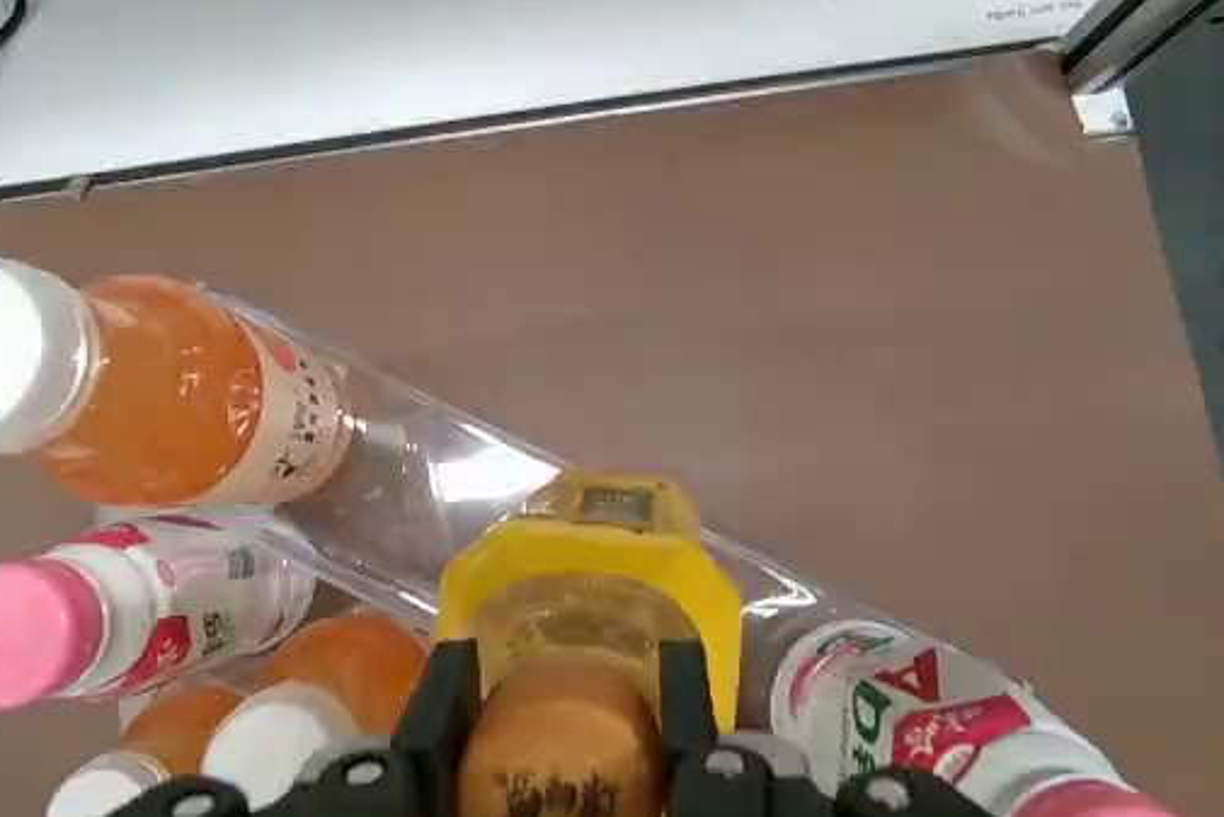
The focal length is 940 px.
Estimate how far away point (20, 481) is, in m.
0.554
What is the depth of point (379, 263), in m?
0.583
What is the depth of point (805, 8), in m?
0.628
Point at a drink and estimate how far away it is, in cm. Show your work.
Pixel: (151, 600)
Edges: (93, 533), (145, 686)
Size in pixels = sqrt((145 - 93)^2 + (686 - 533)^2) = 162 px
True size: about 5.5 cm
Distance = focal length * true size / size in pixels = 940 * 5.5 / 162 = 31.9 cm
